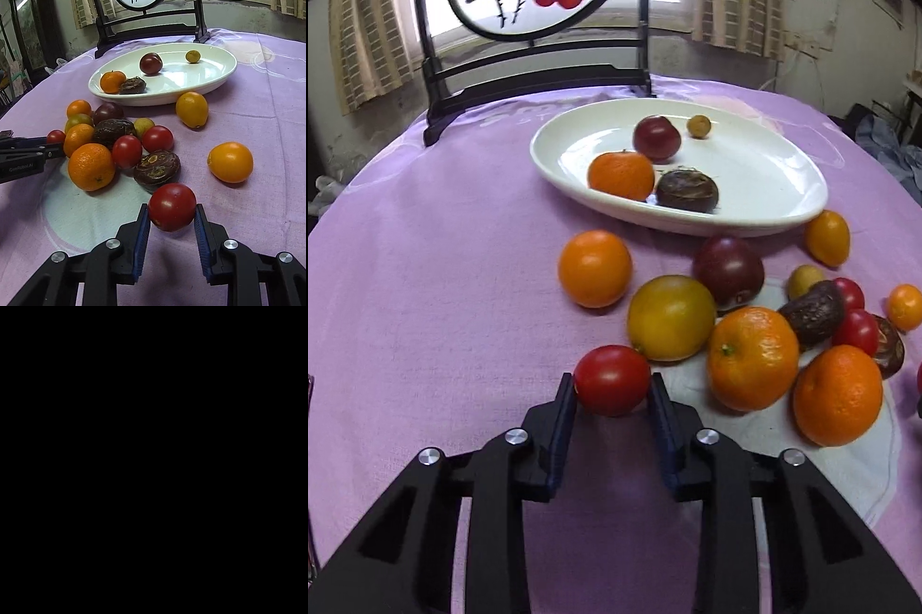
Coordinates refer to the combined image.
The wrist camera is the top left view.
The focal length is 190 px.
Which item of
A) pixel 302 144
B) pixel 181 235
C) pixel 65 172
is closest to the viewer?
pixel 181 235

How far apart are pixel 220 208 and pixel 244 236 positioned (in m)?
0.03

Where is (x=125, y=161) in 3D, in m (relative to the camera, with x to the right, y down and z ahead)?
(-0.024, 0.008, 0.162)

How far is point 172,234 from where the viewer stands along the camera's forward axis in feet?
0.43

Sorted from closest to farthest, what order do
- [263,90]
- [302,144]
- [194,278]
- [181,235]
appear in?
1. [194,278]
2. [181,235]
3. [302,144]
4. [263,90]

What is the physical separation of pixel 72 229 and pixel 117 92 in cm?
21.7

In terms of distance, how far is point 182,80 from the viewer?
288mm

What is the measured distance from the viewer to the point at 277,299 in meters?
0.04

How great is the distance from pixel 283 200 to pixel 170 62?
0.33 metres

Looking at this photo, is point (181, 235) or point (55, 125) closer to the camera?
point (181, 235)

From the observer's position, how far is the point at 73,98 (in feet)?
1.13

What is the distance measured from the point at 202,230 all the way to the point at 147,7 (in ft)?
1.94

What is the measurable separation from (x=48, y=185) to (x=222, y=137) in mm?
209

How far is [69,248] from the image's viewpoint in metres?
0.14

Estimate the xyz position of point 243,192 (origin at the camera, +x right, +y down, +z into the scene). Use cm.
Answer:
(7.6, 3.3, 14.1)

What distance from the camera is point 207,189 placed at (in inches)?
5.95

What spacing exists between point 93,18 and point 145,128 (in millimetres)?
1213

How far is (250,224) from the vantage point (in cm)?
11.9

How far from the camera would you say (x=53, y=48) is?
1279 millimetres

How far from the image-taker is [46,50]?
1230 mm

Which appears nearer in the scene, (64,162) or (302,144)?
(302,144)

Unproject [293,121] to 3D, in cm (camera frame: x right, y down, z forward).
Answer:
(17.4, -4.3, 18.0)

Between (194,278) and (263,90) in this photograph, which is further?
(263,90)
